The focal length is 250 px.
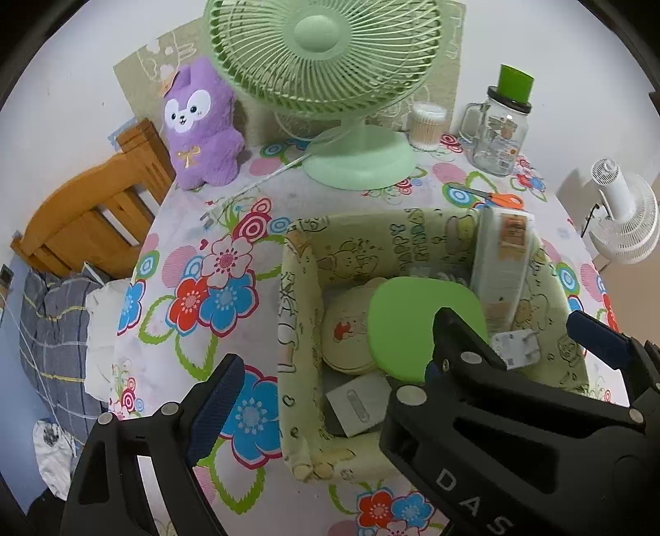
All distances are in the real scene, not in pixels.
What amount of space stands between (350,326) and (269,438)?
12.3cm

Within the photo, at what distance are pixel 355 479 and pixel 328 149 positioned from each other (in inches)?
14.81

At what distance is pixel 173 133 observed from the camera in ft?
0.90

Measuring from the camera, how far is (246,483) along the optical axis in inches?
6.60

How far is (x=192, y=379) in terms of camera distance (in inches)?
8.53

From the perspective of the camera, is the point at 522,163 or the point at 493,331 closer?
the point at 493,331

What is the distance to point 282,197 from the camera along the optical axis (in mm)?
324

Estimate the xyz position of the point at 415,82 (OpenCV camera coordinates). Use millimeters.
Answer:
(78, -195, 171)

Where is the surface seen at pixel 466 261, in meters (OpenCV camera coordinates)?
(0.118, -0.024, 0.201)

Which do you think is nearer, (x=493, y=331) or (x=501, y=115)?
(x=493, y=331)

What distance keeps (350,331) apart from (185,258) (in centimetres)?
23.8

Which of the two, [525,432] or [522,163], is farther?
[522,163]

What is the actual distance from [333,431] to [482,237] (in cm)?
18.1

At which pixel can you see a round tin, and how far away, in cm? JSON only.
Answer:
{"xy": [349, 330], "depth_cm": 19.9}

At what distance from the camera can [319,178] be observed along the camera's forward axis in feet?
1.08

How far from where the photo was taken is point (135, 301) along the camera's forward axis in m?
0.27

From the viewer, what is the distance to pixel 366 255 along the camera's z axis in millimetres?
193

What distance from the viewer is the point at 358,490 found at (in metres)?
0.16
